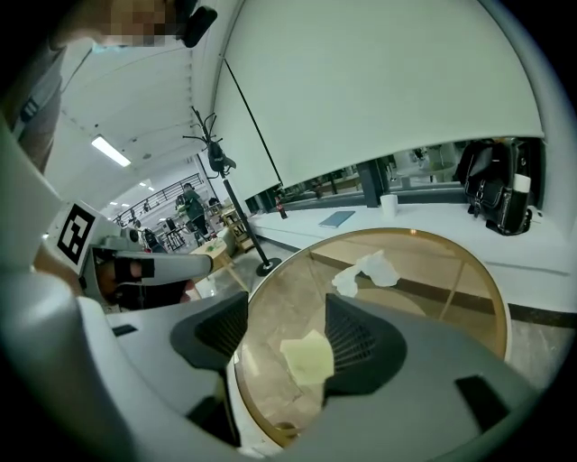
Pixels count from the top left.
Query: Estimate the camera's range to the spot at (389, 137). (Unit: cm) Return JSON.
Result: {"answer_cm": 46.0}
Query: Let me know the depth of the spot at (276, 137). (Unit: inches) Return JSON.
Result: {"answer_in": 41.6}
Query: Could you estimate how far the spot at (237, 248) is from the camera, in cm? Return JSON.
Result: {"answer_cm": 236.2}
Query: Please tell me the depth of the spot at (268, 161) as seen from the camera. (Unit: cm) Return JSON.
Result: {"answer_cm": 134.6}
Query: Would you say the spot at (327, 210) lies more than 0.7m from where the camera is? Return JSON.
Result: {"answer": true}
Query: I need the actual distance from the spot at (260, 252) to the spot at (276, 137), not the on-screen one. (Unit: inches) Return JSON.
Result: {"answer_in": 43.2}
